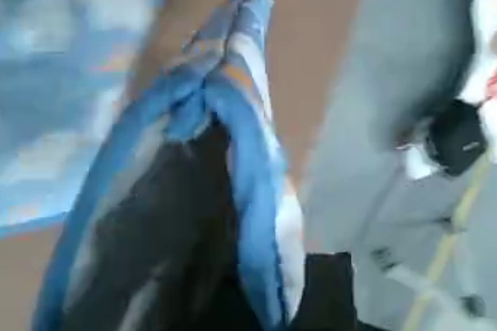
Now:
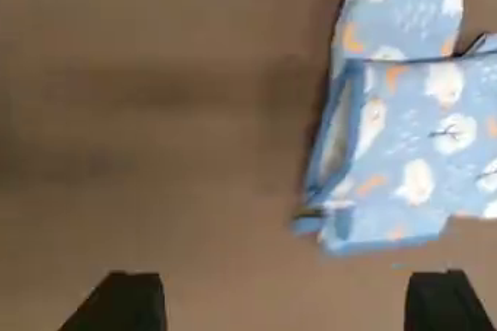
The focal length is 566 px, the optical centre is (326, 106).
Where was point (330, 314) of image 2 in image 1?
out of view
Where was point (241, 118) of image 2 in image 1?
out of view
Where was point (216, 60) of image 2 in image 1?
out of view
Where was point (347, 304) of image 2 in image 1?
out of view
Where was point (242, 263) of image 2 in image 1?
out of view
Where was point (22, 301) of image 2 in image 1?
out of view
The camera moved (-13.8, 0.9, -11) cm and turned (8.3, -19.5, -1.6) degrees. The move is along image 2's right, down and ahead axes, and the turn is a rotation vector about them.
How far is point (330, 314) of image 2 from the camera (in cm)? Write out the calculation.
In image 1: out of view, so can't triangulate
Depth by eye ≈ 56.0 cm
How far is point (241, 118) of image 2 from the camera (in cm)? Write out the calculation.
In image 1: out of view, so can't triangulate
Depth by eye ≈ 44.2 cm
